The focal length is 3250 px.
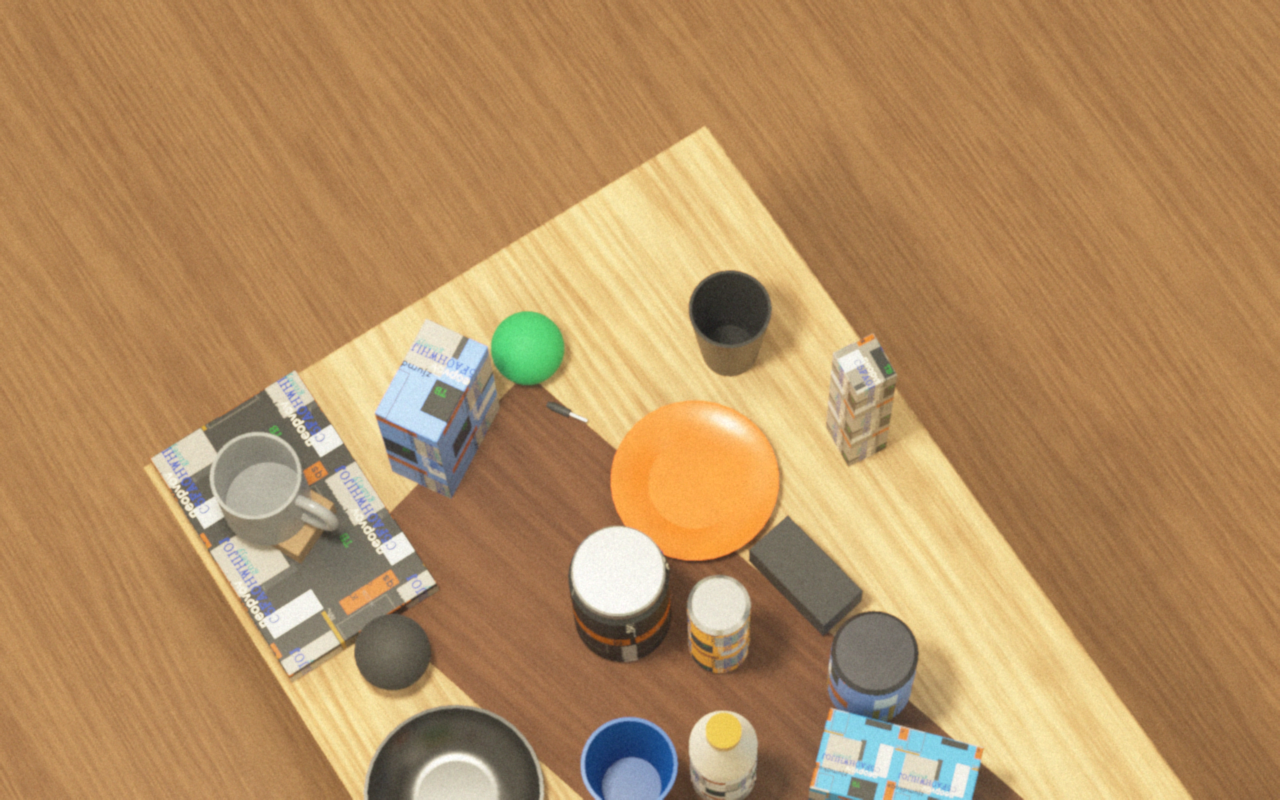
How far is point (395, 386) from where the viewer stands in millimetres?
2771

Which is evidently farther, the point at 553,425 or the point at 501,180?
the point at 501,180

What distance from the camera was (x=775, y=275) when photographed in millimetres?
2971

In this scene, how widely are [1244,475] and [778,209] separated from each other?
601mm

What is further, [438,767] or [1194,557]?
[1194,557]

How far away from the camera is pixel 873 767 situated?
8.986 ft

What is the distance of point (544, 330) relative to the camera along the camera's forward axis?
289.1 cm

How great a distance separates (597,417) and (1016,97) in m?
0.994

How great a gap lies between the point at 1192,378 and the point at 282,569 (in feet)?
3.950

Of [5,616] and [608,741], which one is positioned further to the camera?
[5,616]

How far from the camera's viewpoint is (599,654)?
9.325 feet

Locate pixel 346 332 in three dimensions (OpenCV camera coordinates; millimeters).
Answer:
(-330, -76, 3650)

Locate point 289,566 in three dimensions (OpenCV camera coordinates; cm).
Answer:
(-30.9, 14.7, 286.5)

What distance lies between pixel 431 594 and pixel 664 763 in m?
0.266

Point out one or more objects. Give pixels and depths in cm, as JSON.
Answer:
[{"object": "bottle", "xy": [723, 756], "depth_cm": 268.3}, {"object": "plate", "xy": [695, 479], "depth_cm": 290.2}]

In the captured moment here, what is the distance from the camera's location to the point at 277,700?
138.27 inches

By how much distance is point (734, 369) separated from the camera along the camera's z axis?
9.560ft

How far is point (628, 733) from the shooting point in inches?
109.06
